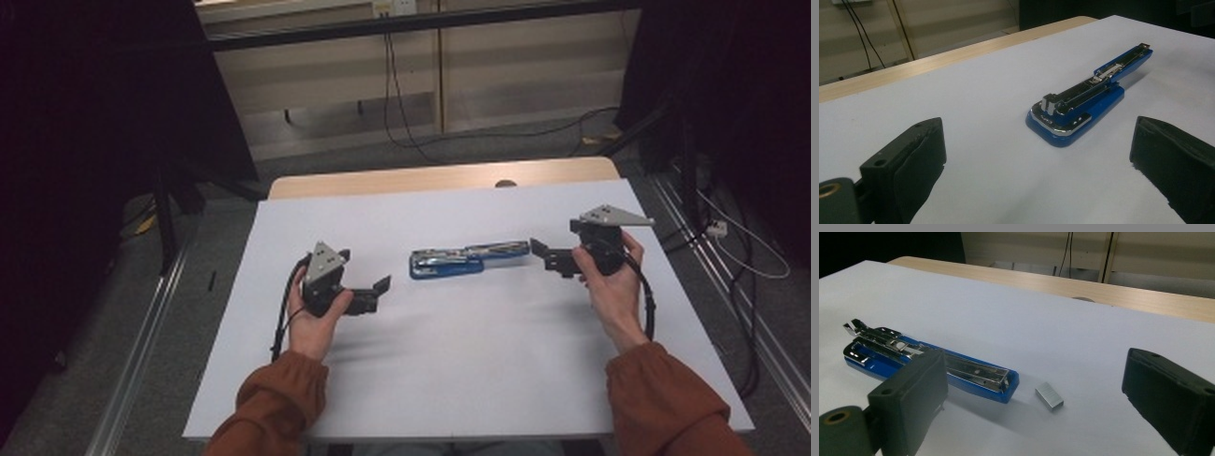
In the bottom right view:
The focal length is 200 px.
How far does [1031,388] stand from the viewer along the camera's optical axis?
7.39 inches

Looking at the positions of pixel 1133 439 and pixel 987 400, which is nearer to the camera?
pixel 1133 439

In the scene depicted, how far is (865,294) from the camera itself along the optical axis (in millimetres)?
372

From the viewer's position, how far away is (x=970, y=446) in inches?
6.05

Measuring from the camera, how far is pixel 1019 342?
0.771 feet

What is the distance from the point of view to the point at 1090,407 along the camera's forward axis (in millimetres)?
167

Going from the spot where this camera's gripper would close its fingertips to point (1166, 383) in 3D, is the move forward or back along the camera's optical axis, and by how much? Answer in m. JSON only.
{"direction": "back", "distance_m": 0.042}

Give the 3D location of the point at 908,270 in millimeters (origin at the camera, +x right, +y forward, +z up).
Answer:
(-236, 438, 161)

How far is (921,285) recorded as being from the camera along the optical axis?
37.3cm

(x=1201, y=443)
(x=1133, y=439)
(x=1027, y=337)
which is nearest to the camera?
(x=1201, y=443)

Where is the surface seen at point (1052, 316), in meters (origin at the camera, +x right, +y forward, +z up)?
(0.047, 0.266, 0.036)

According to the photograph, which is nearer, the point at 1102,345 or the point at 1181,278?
the point at 1102,345

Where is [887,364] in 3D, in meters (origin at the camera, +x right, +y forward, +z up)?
(-0.134, 0.210, -0.022)

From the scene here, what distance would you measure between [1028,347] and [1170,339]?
5.95 inches

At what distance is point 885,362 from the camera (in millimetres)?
211

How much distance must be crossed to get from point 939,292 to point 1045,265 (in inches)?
46.28

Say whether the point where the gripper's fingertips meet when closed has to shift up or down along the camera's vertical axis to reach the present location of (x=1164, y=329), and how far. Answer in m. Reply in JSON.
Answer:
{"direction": "up", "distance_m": 0.022}

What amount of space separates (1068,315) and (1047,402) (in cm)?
13.4

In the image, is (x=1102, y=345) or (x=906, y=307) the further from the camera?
(x=906, y=307)

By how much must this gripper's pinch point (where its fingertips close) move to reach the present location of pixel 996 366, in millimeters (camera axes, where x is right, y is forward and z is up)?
(-25, 50, -12)

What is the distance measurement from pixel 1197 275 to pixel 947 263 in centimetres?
128.7

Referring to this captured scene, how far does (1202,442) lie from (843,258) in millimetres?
1065

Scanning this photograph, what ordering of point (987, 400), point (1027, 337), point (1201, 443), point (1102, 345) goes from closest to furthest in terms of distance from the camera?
point (1201, 443) < point (987, 400) < point (1102, 345) < point (1027, 337)

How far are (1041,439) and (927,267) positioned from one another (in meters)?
0.49

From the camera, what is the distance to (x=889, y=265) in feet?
1.55

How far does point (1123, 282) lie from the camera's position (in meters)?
1.27

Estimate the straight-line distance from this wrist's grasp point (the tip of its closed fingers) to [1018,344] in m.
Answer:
0.12
